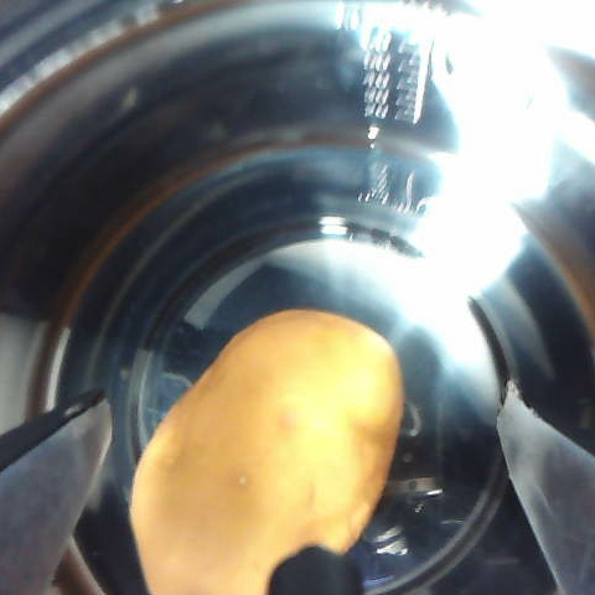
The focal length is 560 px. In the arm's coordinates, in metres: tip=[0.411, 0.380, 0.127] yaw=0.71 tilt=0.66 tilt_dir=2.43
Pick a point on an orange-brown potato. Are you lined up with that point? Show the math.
Orange-brown potato: pixel (284, 420)
Where the gripper would land if lowered straight down: (305, 403)
Gap right in the picture ≈ -0.005 m
Gap up in the picture ≈ -0.005 m
Picture right, in the arm's axes = (cos(yaw), sin(yaw)) = (cos(0.71), sin(0.71)) = (0.758, 0.652)
Picture up, in the arm's axes = (-sin(yaw), cos(yaw)) = (-0.652, 0.758)
Move = gap right × picture right + gap up × picture up = -0.005 × (0.758, 0.652) + (-0.005) × (-0.652, 0.758) = (-0.001, -0.007) m
Target = tip + move = (0.411, 0.380) + (-0.001, -0.007) = (0.410, 0.373) m
Distance to move = √((-0.001)² + (-0.007)²) = 0.007 m
Lined up (within 0.02 m)? 0.007 < 0.02, so yes
